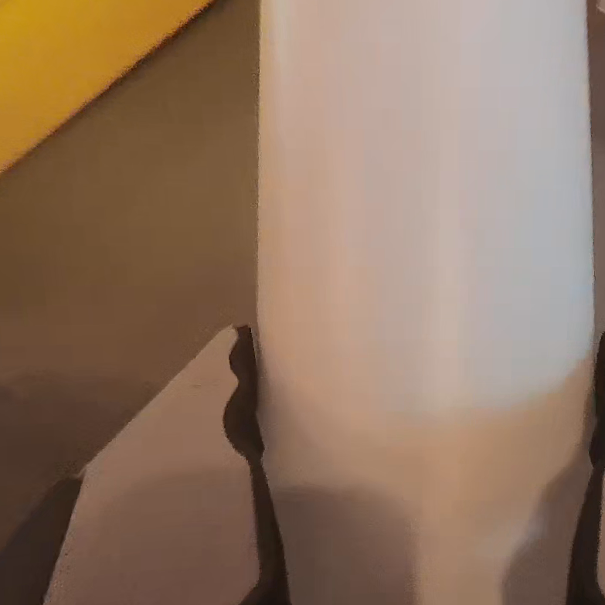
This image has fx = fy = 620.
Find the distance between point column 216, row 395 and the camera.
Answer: 11.1 cm
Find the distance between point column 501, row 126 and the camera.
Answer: 10.8 cm
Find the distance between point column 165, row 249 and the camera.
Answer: 26.0 cm
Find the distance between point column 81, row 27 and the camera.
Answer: 29.2 cm
